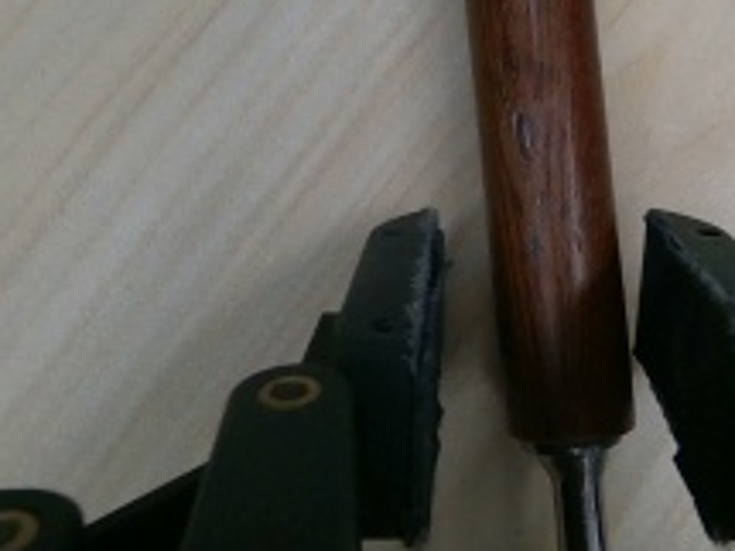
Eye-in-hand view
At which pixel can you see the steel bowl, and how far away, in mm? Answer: Not found
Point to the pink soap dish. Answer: No pink soap dish in this image
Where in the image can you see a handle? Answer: x=541, y=138
